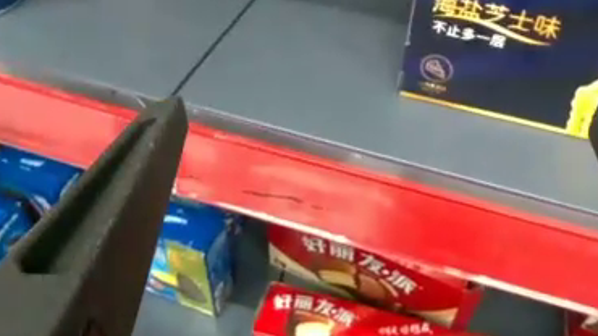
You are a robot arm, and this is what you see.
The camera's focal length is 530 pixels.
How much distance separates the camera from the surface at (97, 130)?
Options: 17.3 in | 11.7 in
11.7 in
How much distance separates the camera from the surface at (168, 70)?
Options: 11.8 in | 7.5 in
11.8 in
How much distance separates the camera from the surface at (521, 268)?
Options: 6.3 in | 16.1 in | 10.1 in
10.1 in
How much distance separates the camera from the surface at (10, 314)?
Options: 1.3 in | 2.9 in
2.9 in
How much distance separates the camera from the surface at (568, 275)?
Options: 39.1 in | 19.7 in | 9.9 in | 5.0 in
9.9 in
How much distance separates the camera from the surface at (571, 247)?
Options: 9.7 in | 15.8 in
9.7 in
